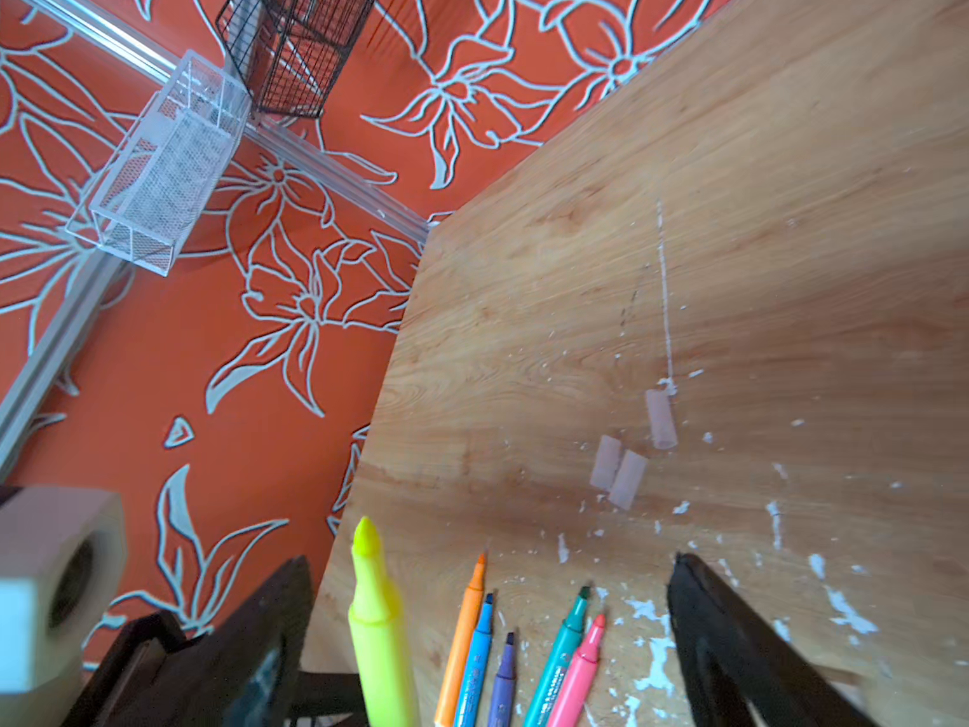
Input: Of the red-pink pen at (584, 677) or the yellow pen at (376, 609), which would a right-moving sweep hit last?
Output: the red-pink pen
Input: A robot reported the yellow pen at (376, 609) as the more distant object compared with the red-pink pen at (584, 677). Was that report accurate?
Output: no
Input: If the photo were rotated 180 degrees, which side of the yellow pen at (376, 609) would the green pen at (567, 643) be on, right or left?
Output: left
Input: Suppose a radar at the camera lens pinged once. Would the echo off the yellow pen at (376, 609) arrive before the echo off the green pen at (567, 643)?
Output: yes
